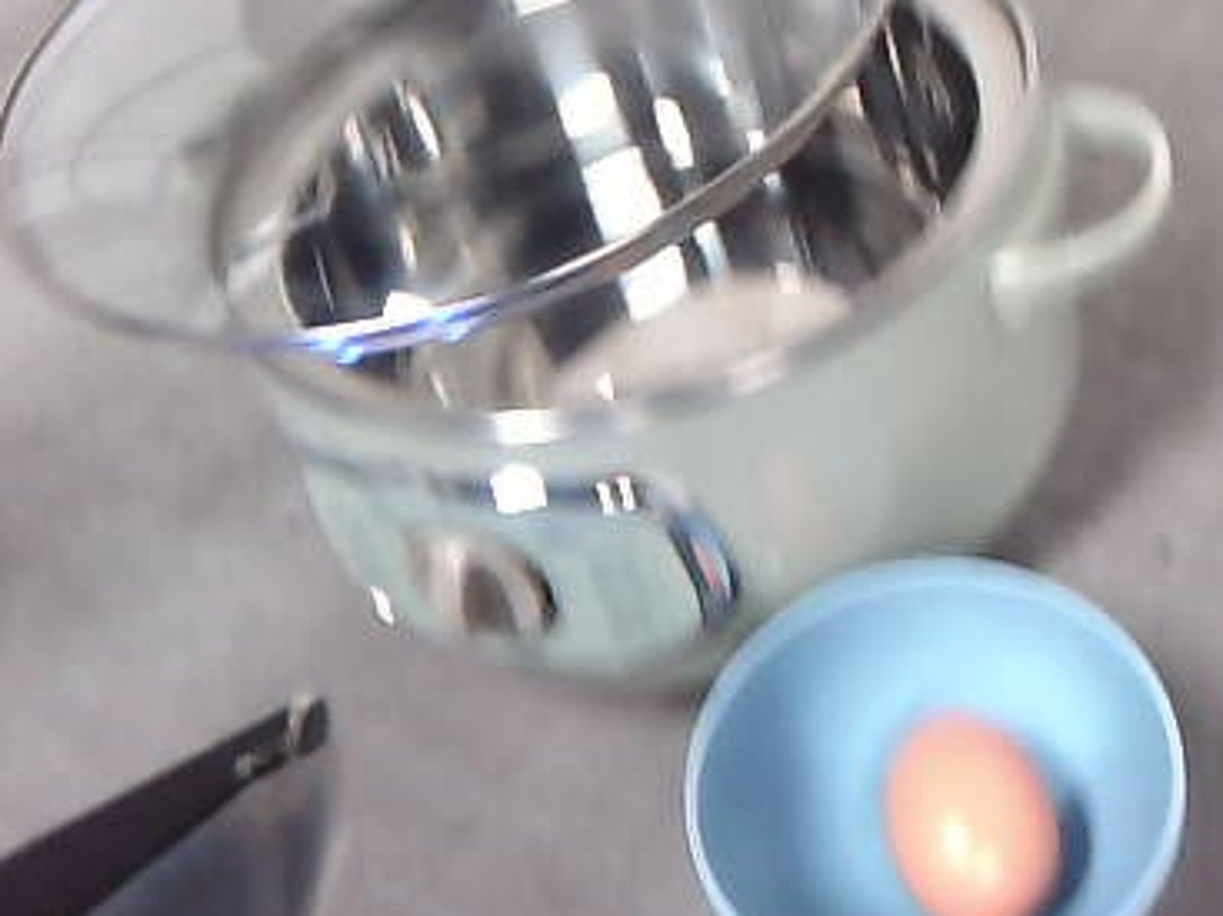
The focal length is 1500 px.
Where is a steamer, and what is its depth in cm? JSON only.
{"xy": [728, 418], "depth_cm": 35.4}
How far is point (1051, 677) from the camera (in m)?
0.400
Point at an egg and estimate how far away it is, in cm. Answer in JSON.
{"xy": [968, 824], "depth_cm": 36.8}
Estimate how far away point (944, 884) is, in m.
0.365
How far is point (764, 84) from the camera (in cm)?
46.5
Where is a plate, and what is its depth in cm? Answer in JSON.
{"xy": [791, 804], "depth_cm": 39.6}
